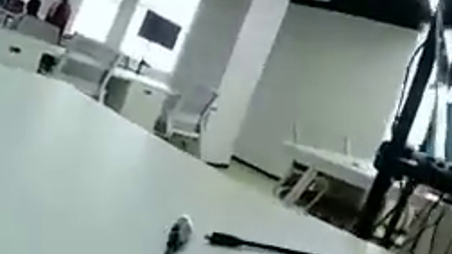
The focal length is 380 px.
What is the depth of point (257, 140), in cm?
560.9
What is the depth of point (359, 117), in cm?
499.5
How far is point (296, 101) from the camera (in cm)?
546.8
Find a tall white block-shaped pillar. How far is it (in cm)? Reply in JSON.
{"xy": [244, 6], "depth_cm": 426.9}
